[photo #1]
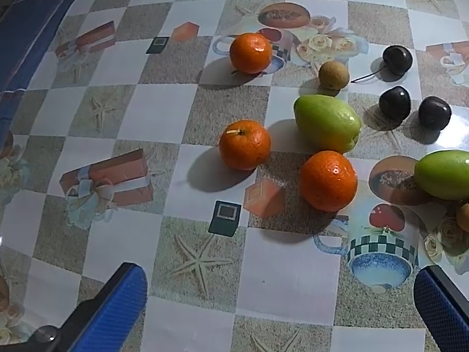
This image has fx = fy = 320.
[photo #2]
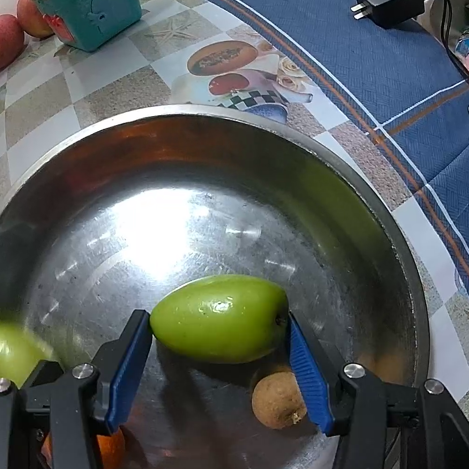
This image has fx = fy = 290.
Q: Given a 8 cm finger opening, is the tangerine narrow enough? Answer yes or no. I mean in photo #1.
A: Yes.
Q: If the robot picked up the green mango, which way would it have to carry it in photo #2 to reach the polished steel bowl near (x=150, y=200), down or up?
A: Up.
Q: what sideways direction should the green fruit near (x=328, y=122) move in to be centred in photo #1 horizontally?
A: Left.
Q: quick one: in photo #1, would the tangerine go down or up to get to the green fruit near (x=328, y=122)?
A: Up.
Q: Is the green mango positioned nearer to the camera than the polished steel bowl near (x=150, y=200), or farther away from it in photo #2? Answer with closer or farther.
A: Closer.
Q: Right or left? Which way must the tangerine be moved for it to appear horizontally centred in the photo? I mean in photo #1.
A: Left.
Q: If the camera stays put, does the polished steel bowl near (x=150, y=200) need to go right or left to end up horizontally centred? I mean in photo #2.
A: Right.
